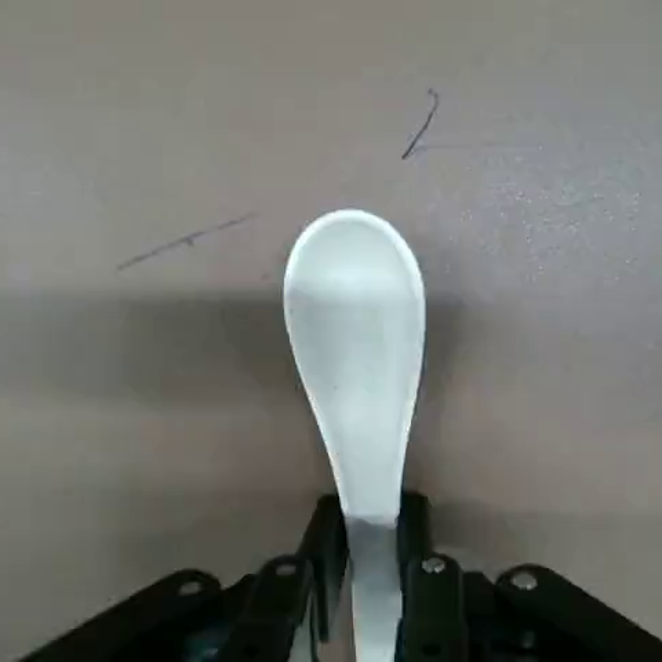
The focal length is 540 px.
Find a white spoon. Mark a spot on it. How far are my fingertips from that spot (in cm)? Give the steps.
Where the fingertips would meet: at (378, 520), depth ≈ 15.6 cm
White spoon: at (355, 313), depth ≈ 13.9 cm
Forward = object depth - fingertip depth = 13.9 - 15.6 = -1.7 cm
Right of the fingertips ≈ -0.5 cm
Down from the fingertips ≈ -6.0 cm
Straight-line distance = √(forward² + right² + down²) = √((-1.7)² + (-0.5)² + (-6.0)²) = 6.3 cm
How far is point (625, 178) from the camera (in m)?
0.149
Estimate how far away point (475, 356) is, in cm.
15.4
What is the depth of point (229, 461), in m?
0.158
